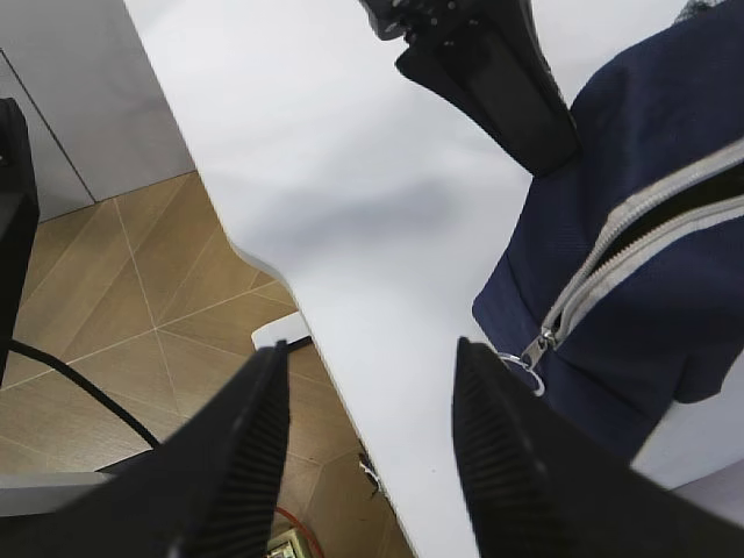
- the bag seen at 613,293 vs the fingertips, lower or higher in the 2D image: Higher.
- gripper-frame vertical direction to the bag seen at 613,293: Down.
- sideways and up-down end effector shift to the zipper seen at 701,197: 109 millimeters right; 14 millimeters up.
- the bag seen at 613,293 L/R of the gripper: Right.
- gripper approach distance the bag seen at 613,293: 76 millimeters.
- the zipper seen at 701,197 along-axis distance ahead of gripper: 75 millimeters.
